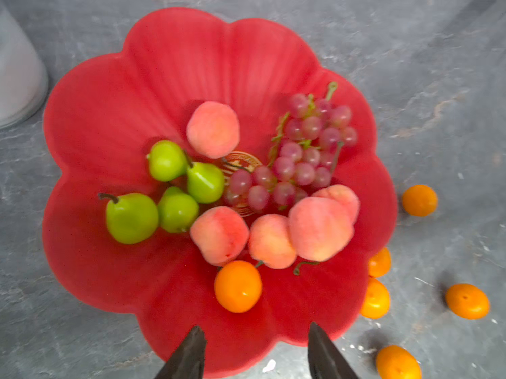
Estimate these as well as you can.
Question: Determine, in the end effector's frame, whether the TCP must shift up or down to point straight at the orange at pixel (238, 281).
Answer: Down

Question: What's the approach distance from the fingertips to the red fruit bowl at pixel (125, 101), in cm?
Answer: About 12.4cm

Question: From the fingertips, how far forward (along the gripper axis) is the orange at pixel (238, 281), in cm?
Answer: About 5.6cm

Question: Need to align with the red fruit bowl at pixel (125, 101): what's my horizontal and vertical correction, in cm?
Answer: 9.6cm left, 7.7cm up

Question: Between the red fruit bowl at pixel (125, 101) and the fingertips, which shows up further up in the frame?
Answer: The red fruit bowl at pixel (125, 101)

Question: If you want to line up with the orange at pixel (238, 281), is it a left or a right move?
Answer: Left

